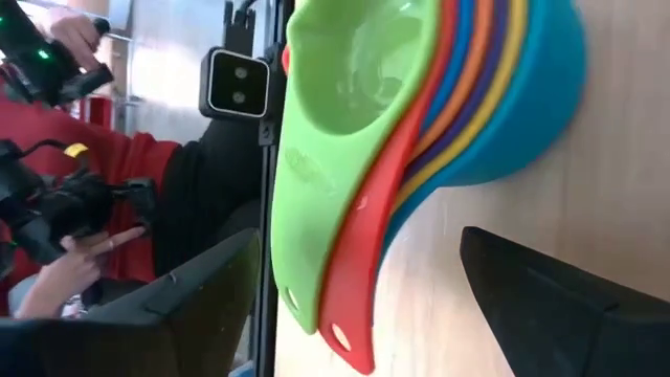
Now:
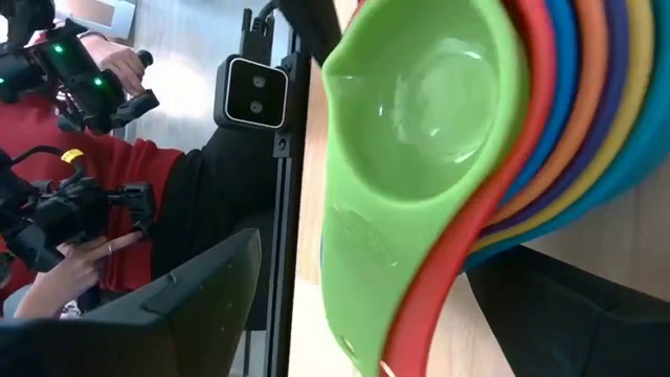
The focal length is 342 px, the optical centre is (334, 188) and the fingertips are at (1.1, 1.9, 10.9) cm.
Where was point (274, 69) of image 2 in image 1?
[256, 60]
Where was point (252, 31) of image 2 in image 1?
[234, 24]
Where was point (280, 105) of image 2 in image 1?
[262, 94]
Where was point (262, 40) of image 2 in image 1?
[243, 32]
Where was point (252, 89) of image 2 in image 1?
[235, 80]
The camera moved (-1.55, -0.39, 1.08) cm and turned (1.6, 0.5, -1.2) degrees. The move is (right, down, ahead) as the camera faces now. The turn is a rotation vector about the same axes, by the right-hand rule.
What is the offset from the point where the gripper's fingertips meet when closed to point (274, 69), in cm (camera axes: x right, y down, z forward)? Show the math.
Match in image 1: (256, 60)
Lens distortion: small
With the camera's turn undone = (256, 60) rotated by (-1.6, -0.5, 1.2) degrees = (256, 69)
Shift in x = 256 - 274 = -18 px
Pixels from centre = 256 - 334 = -78 px
Depth = (focal length * move right - pixels from centre * move ahead) / shift = (342 * (-1.55) - (-78) * 1.08) / (-18) = (-530.1 - (-84.24)) / (-18) = -445.86 / (-18) = 24.8 cm
Right of the camera = (x - centre x) * depth / focal length = (274 - 334) * 24.8 / 342 = -4.4 cm
Down from the camera = (y - centre y) * depth / focal length = (69 - 188) * 24.8 / 342 = -8.6 cm
Offset = (right, down, depth) - fingertips = (-4.4, -8.6, 24.8) - (1.1, 1.9, 10.9) = (-5.5, -10.5, 13.9) cm
Would closing now pinch that exact spot? no
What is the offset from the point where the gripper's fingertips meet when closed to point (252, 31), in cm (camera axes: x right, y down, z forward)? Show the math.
Match in image 1: (234, 24)
Lens distortion: small
With the camera's turn undone = (234, 24) rotated by (-1.6, -0.5, 1.2) degrees = (235, 33)
Shift in x = 235 - 252 = -17 px
Pixels from centre = 235 - 334 = -99 px
Depth = (focal length * move right - pixels from centre * move ahead) / shift = (342 * (-1.55) - (-99) * 1.08) / (-17) = (-530.1 - (-106.92)) / (-17) = -423.18 / (-17) = 24.9 cm
Right of the camera = (x - centre x) * depth / focal length = (252 - 334) * 24.9 / 342 = -6.0 cm
Down from the camera = (y - centre y) * depth / focal length = (31 - 188) * 24.9 / 342 = -11.4 cm
Offset = (right, down, depth) - fingertips = (-6.0, -11.4, 24.9) - (1.1, 1.9, 10.9) = (-7.1, -13.3, 14.0) cm
Would closing now pinch that exact spot? no
